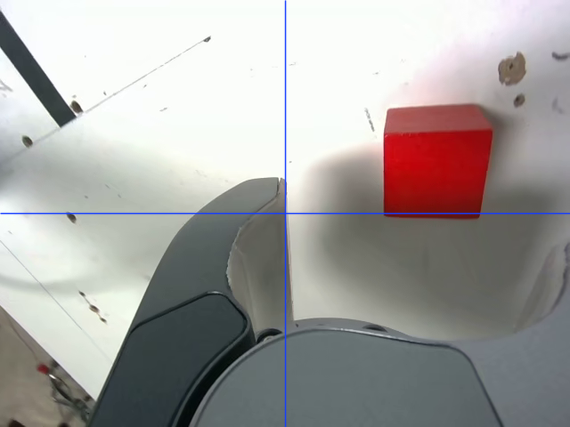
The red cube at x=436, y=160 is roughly 4.0 centimeters across.
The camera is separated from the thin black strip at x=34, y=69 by 22.5 centimeters.
